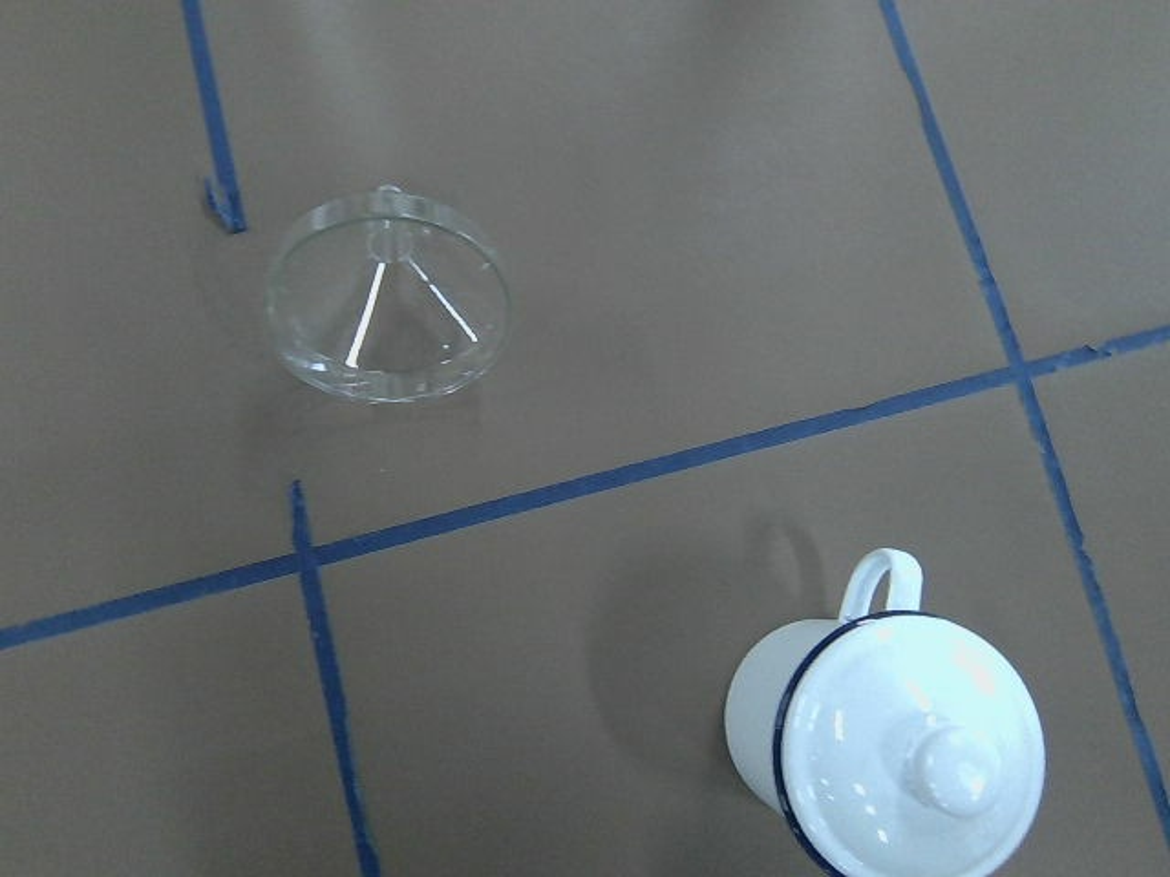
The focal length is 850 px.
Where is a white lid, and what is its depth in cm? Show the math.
Position in the image: (911, 740)
Edge pixels: (779, 744), (1042, 744)
Size in pixels = 1042 - 779 = 263 px
Actual size: about 10.6 cm
Depth = focal length * actual size / size in pixels = 850 * 10.6 / 263 = 34.3 cm
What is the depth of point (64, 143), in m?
0.44
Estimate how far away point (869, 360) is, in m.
0.47
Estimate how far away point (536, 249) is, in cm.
46.1
